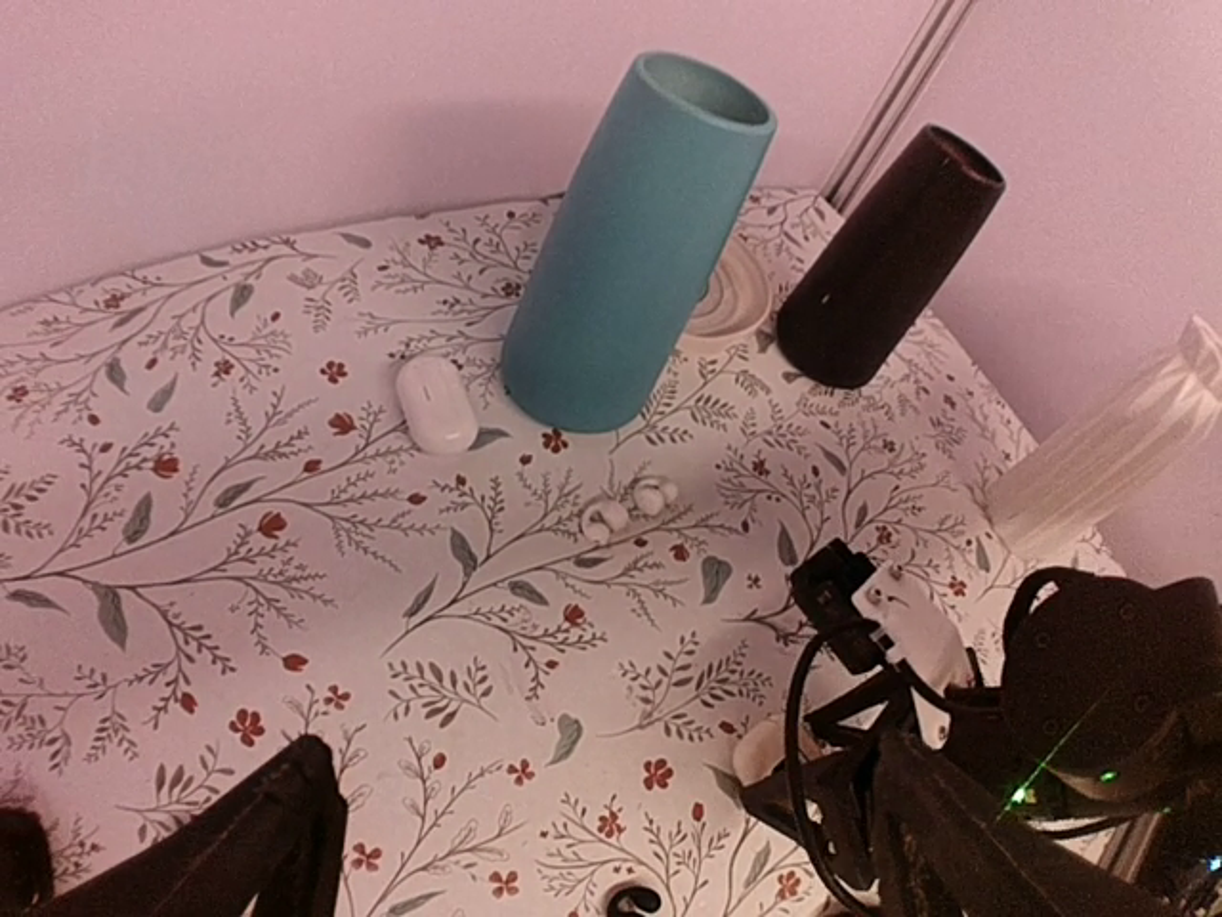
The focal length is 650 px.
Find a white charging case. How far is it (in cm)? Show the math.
Pixel: (440, 411)
Edges: (406, 416), (467, 395)
Span in the image = √((467 - 406)² + (416 - 395)²) = 65 px
Physical span ≈ 3.7 cm
Distance = focal length · physical span / span in the image = 650 · 3.7 / 65 = 37.0 cm
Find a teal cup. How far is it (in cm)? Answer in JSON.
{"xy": [663, 176], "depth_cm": 25.9}
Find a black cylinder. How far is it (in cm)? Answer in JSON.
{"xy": [909, 230], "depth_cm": 39.1}
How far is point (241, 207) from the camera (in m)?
0.386
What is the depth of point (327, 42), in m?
0.324
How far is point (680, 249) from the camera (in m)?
0.290
